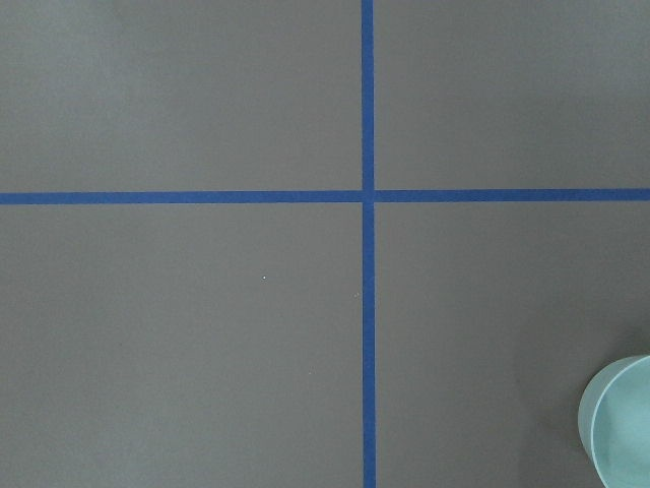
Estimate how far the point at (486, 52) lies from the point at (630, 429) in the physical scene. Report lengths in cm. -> roughly 32 cm
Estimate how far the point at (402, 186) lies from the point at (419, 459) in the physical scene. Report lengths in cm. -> roughly 22 cm
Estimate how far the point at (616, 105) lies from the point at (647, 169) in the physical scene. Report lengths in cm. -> roughly 6 cm
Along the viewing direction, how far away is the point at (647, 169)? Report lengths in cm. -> roughly 38 cm
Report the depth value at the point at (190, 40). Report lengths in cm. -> roughly 41 cm
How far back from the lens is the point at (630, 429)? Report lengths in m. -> roughly 0.37 m
